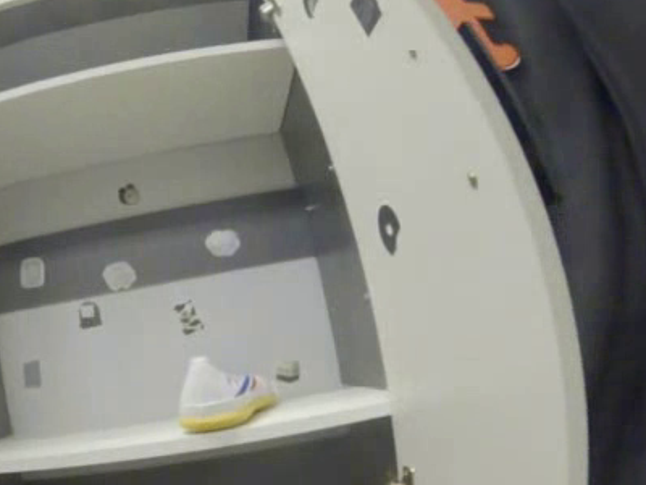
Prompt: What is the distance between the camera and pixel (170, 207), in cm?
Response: roughly 77.0 cm

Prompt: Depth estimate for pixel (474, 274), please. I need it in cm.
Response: roughly 30.0 cm

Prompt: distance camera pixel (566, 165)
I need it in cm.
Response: roughly 99.3 cm

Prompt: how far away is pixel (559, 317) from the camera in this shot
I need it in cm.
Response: roughly 23.4 cm

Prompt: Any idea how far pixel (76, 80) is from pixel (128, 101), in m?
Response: roughly 0.088 m

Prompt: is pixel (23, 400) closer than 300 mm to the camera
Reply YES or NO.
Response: NO

